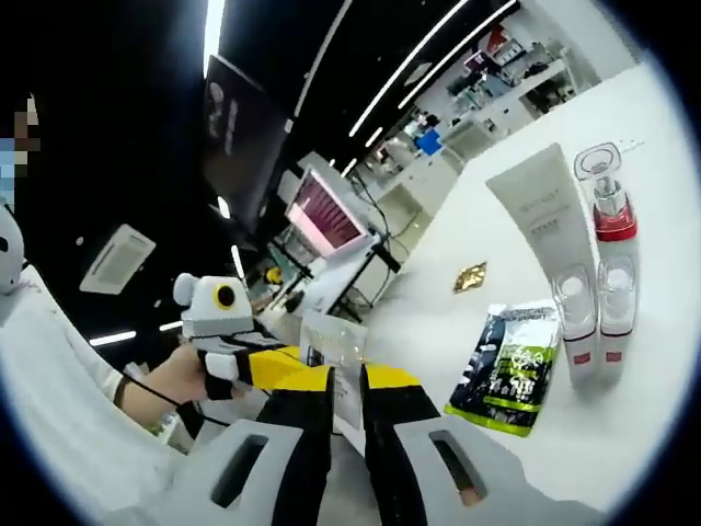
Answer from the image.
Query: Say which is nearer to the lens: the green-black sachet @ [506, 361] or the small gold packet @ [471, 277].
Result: The green-black sachet.
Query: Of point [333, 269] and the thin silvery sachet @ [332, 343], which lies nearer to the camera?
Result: The thin silvery sachet @ [332, 343].
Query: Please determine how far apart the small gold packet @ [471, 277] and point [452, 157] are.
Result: 230.9 cm.
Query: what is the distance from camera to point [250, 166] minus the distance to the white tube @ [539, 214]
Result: 45.7 cm.
